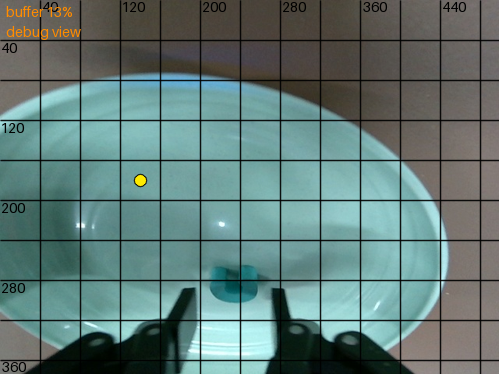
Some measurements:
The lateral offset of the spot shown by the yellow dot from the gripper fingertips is 3.4 centimetres left.
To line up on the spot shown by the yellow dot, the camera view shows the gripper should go up.
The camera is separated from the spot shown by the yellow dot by 11.9 centimetres.
